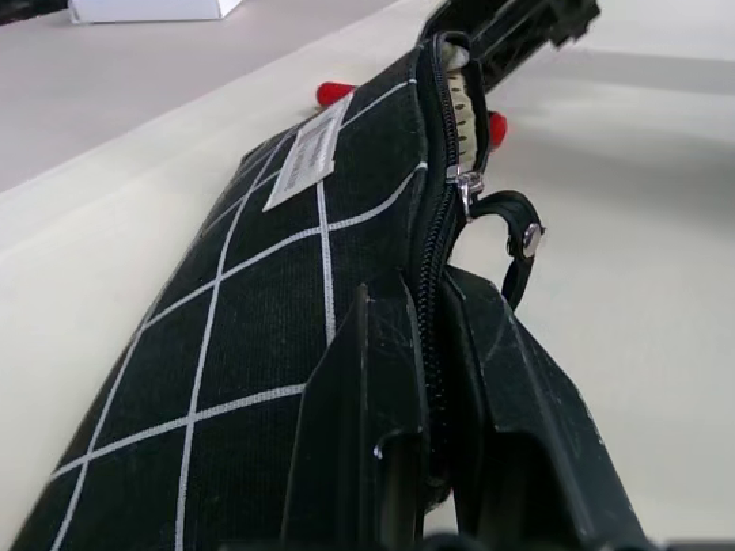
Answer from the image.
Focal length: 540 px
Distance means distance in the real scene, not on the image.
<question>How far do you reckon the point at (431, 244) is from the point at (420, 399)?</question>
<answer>approx 3.9 centimeters</answer>
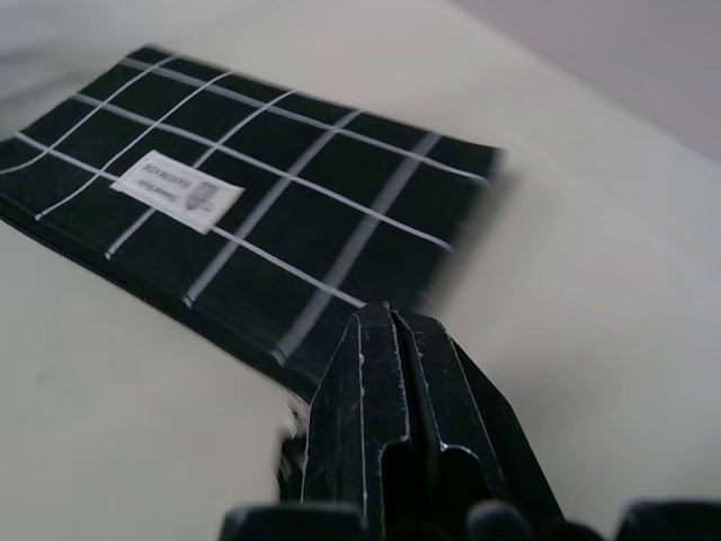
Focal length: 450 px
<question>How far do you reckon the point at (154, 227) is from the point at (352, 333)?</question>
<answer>approx 13.1 centimeters</answer>
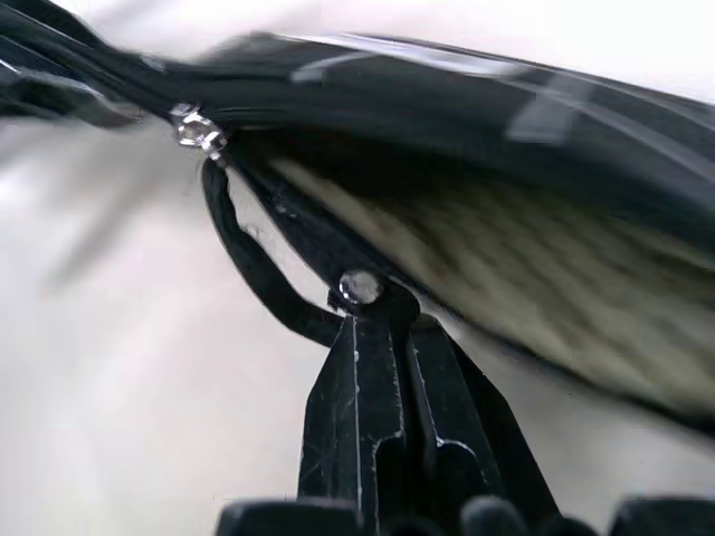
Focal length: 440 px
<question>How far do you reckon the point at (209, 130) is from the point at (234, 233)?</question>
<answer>approx 2.5 centimeters</answer>
